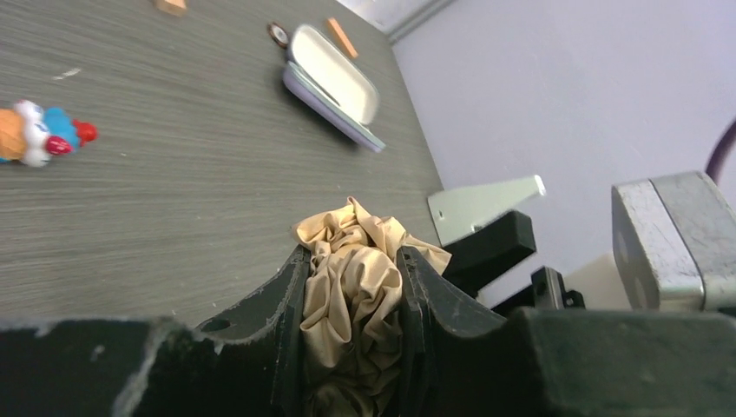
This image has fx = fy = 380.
Operator: Distance of the surface at (696, 108) from the lens (meters)? Leave out the unit.
Robot: 0.624
Operator: Distance of the surface at (593, 383) from the lens (meters)? Leave out the unit.
Robot: 0.031
Operator: Distance of the surface at (112, 214) from the lens (meters)? Leave out the unit.
Robot: 0.278
Operator: Distance of the surface at (116, 33) from the lens (meters)? Leave out the unit.
Robot: 0.336
Operator: Distance of the surface at (53, 208) from the lens (meters)? Leave out the unit.
Robot: 0.250
Operator: Distance of the surface at (237, 319) from the lens (meters)? Leave out the unit.
Robot: 0.078
Operator: Give an estimate of the distance between the surface at (116, 33) and the surface at (53, 208). (in meters) Leave out the unit.
Robot: 0.181
Operator: Range to the surface at (454, 154) (meters)? Leave out the unit.
Robot: 0.858
